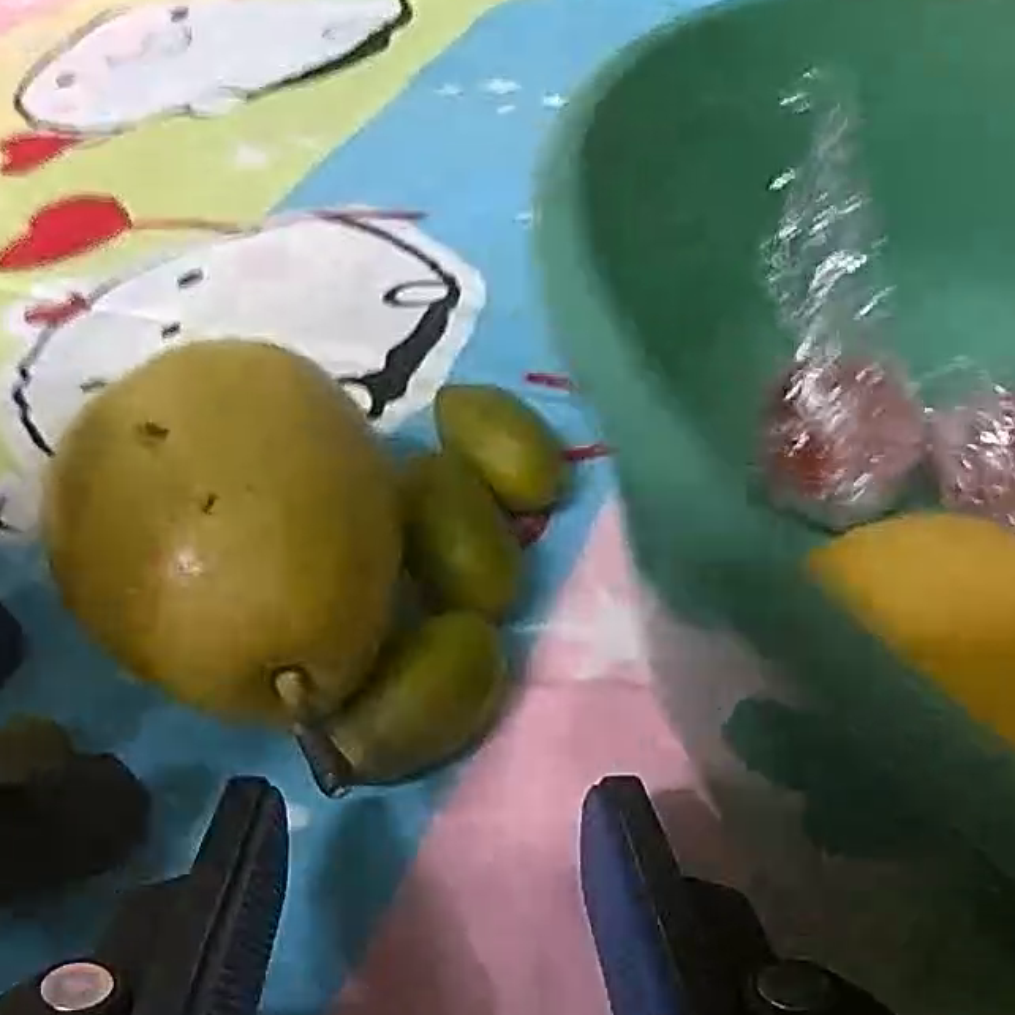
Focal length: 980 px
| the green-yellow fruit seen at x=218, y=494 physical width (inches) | 2 |
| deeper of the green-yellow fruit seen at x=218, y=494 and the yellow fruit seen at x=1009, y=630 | green-yellow fruit |
